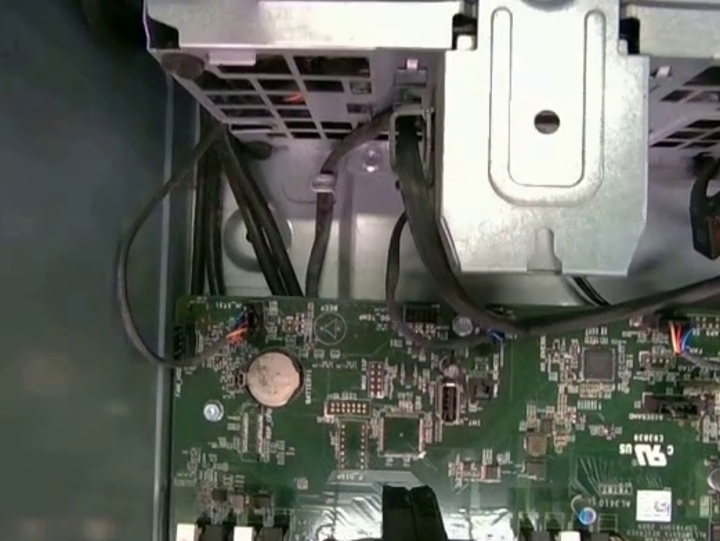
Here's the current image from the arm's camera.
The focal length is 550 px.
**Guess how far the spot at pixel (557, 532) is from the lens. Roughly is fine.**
About 20 centimetres

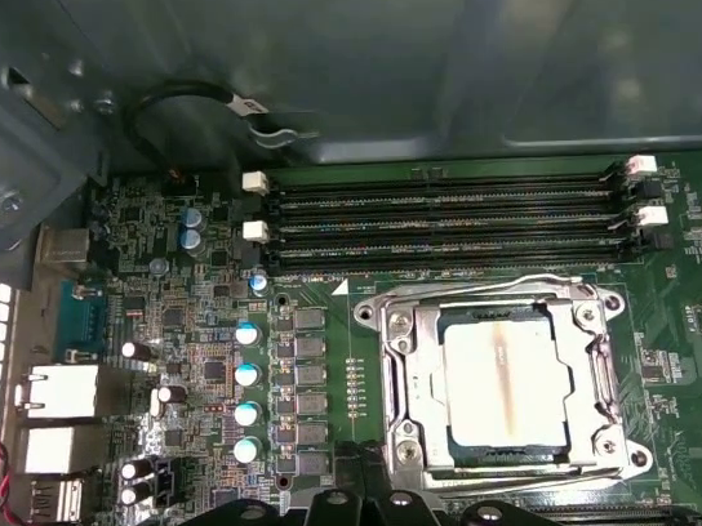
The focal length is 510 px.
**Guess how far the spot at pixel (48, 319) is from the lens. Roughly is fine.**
About 18 centimetres

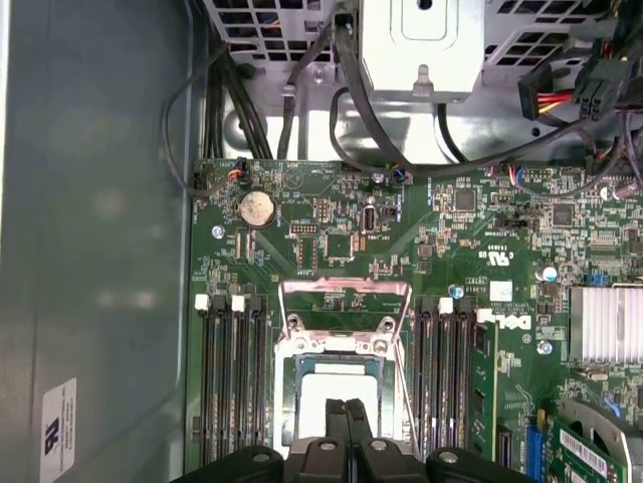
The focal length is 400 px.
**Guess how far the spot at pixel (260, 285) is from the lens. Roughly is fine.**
About 24 centimetres

